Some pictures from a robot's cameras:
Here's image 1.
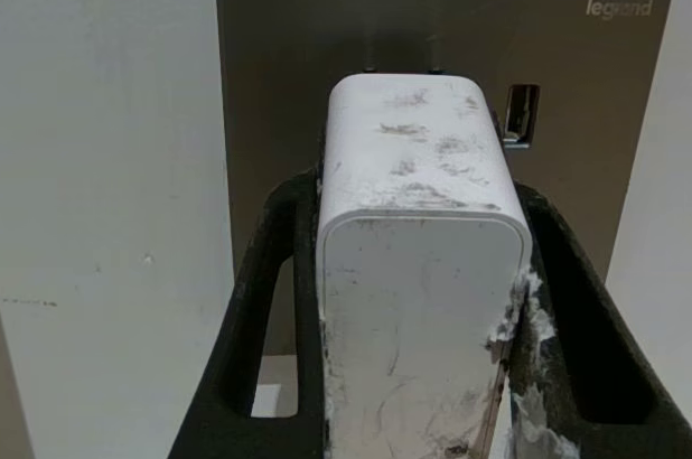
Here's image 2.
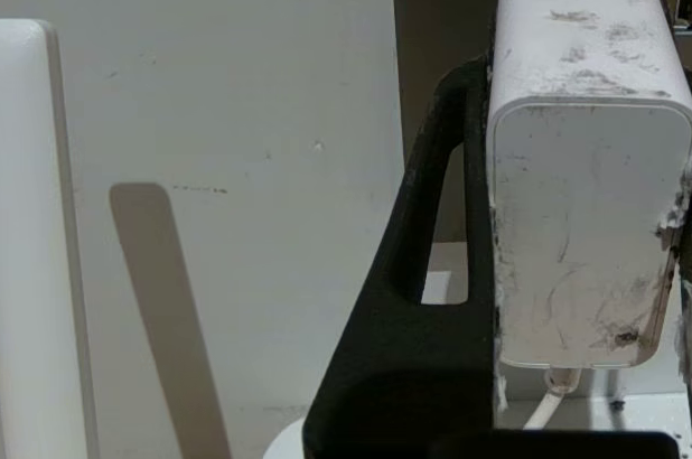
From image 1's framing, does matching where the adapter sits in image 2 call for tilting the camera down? yes
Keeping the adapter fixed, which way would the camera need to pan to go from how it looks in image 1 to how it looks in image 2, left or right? left
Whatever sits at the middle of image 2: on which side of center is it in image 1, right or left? left
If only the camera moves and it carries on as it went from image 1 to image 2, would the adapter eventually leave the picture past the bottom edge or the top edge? the top edge
